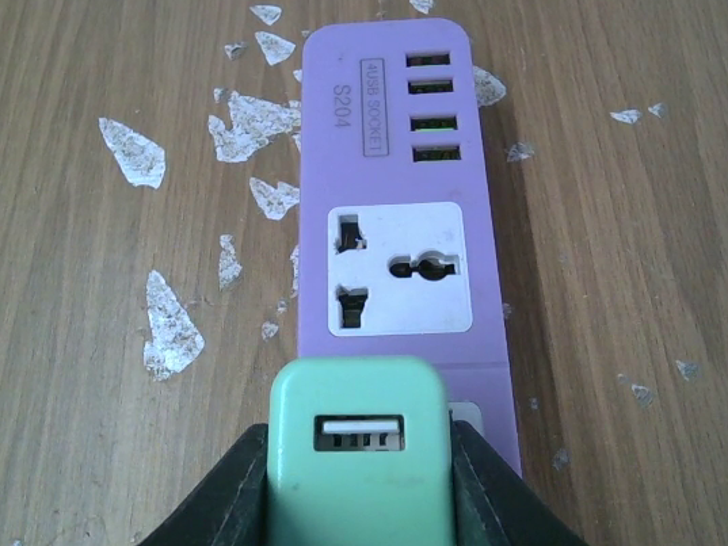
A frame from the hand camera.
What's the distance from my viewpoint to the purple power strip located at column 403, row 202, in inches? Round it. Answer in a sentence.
The camera is separated from the purple power strip located at column 403, row 202 by 5 inches.

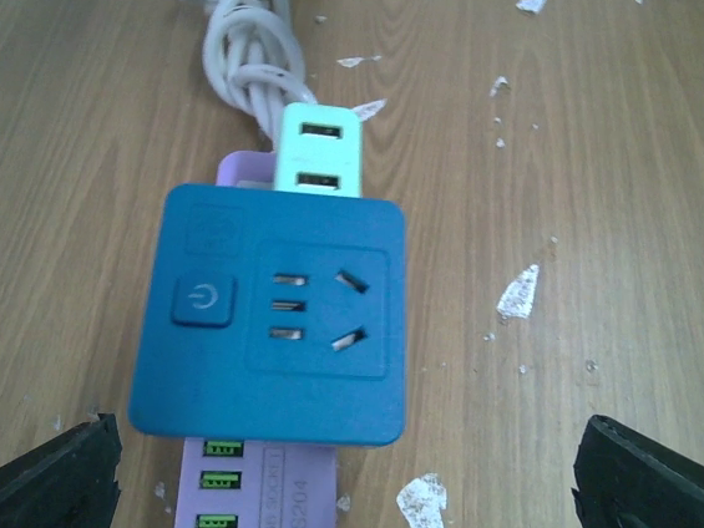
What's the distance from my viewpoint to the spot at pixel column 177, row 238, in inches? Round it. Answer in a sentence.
The camera is separated from the spot at pixel column 177, row 238 by 4 inches.

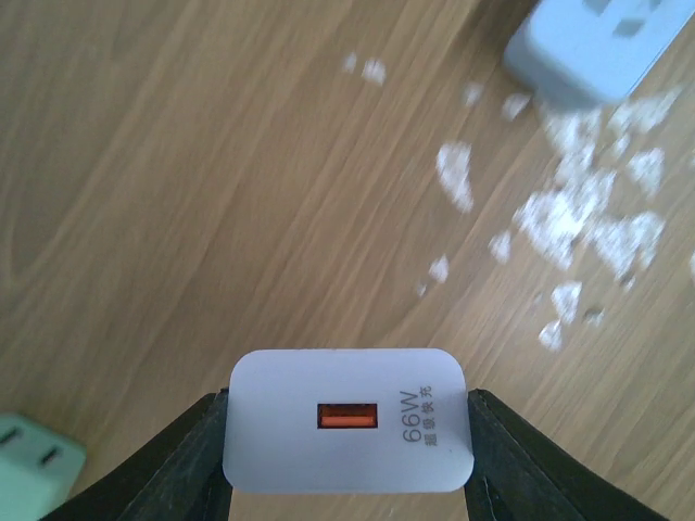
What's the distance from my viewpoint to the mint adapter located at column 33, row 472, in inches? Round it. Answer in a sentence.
The camera is separated from the mint adapter located at column 33, row 472 by 6 inches.

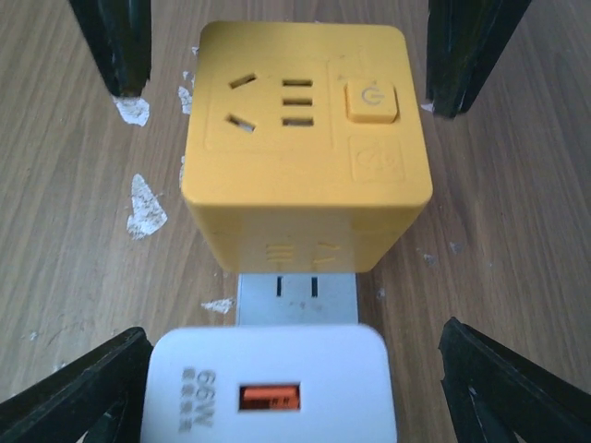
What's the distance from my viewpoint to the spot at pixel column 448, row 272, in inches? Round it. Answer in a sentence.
The camera is separated from the spot at pixel column 448, row 272 by 7 inches.

